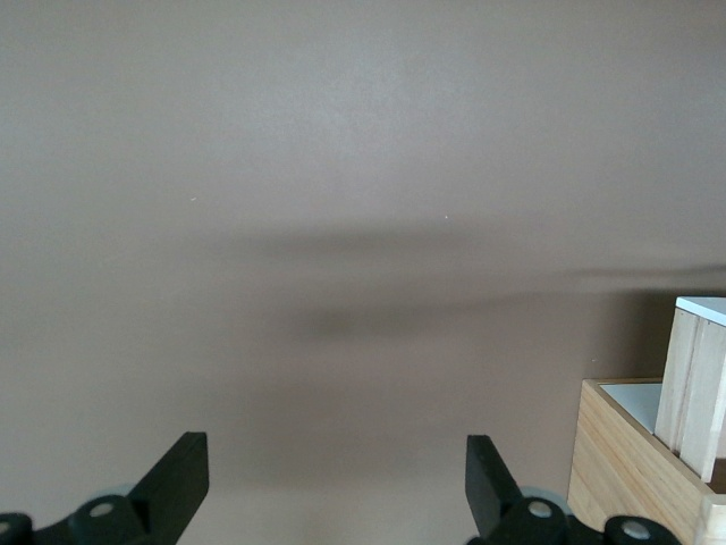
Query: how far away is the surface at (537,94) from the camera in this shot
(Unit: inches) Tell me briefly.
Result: 17.7 in from the camera.
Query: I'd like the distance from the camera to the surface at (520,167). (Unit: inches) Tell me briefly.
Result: About 18.5 in from the camera.
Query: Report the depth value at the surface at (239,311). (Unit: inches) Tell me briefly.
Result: Somewhere near 19.8 in.
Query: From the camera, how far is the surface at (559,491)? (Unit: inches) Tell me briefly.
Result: 22.7 in, roughly.
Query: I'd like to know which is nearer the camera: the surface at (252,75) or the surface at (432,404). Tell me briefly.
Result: I'd say the surface at (252,75).
